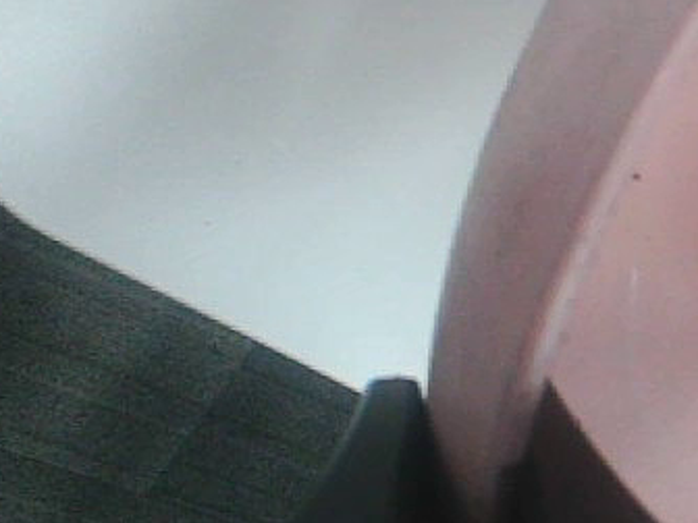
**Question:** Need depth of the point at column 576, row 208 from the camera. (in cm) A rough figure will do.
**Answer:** 8 cm

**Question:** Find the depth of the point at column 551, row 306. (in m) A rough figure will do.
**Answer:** 0.08 m

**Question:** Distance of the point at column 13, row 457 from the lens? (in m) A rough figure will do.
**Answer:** 1.20 m

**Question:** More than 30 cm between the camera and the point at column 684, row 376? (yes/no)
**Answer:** no

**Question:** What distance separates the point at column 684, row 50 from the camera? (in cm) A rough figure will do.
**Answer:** 7 cm

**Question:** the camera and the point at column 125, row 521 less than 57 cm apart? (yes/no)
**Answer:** no

